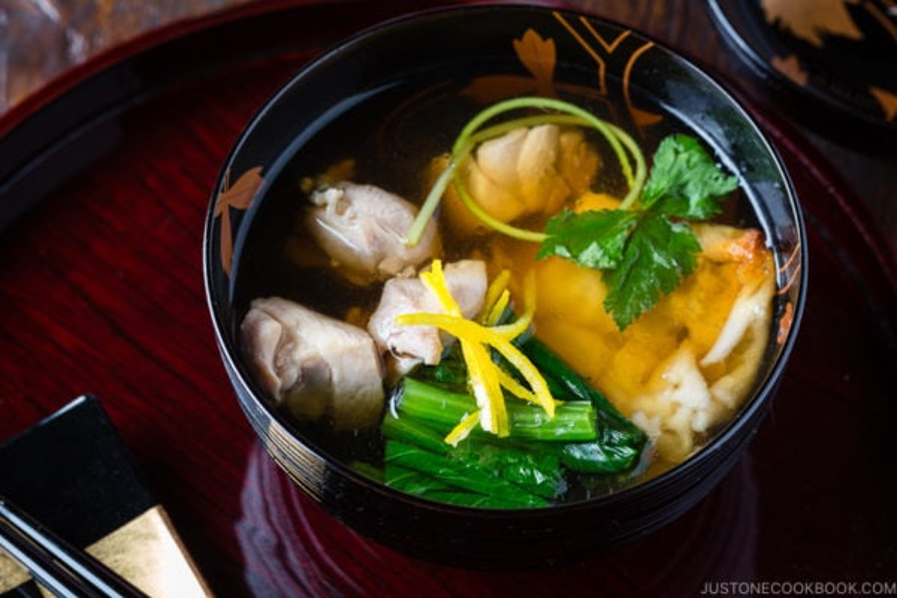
**How broad is the soup at (504,298)?**
Just about 10.5 cm.

**how big is the chicken piece at (523,175) lengthwise**
It's 3.3 cm long.

